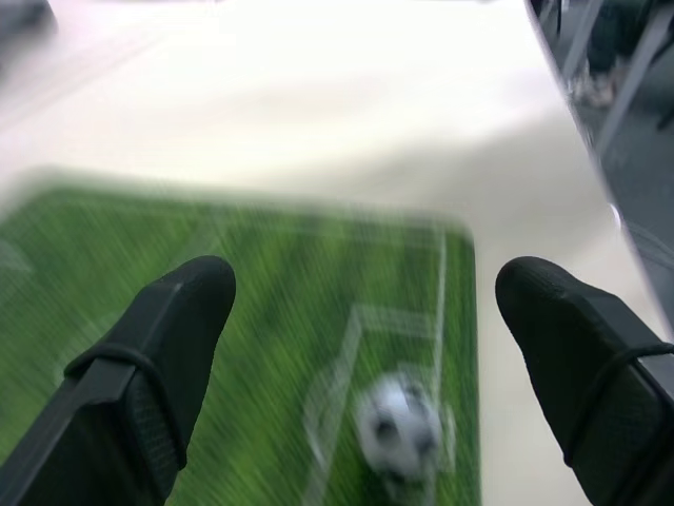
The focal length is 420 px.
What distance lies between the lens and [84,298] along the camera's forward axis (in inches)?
7.07

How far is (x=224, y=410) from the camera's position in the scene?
0.135 m

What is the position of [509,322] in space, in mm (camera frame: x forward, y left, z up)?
(98, -41, -16)

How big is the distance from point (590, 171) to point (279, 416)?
21.3 cm

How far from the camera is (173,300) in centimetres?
7.4

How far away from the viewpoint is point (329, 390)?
137mm

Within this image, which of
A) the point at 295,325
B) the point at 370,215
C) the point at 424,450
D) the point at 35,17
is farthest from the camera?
the point at 35,17

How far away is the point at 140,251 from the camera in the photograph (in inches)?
7.93

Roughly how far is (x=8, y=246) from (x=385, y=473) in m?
0.217

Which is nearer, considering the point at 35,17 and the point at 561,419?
the point at 561,419

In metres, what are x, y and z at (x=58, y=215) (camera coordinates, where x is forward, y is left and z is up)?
(0.231, 0.157, 0.022)

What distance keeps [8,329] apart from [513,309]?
19.1 centimetres

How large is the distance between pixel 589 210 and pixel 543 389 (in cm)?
15.5

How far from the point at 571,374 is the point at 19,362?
0.184m

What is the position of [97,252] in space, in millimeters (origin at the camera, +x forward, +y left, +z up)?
(203, 118, 1)

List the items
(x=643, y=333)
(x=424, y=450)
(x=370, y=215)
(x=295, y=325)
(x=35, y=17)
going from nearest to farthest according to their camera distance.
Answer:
1. (x=643, y=333)
2. (x=424, y=450)
3. (x=295, y=325)
4. (x=370, y=215)
5. (x=35, y=17)

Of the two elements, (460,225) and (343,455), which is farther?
(460,225)

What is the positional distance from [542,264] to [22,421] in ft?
0.550

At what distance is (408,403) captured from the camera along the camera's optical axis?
130 mm

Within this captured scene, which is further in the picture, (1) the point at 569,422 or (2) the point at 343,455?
(2) the point at 343,455

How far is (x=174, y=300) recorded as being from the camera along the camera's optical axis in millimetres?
74

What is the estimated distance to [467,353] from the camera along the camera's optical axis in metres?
0.145

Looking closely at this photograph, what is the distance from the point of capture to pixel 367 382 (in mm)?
138
